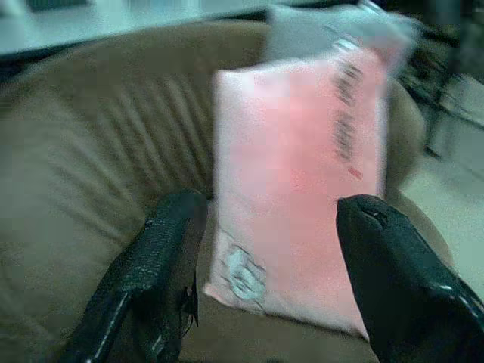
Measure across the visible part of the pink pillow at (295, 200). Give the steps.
Actual span ≈ 37.9 cm
Endpoints: (289, 316), (303, 59)
Span in pixels = √((303 - 289)² + (316 - 59)²) = 257 px
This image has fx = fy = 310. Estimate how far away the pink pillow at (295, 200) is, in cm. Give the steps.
Depth = focal length · actual span / span in pixels = 310 · 37.9 / 257 = 45.7 cm
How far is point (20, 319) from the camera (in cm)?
38.8
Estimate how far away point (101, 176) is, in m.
0.557
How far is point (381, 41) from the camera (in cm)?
45.9
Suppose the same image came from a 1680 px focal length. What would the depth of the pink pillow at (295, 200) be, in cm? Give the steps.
Depth = focal length · actual span / span in pixels = 1680 · 37.9 / 257 = 247.8 cm
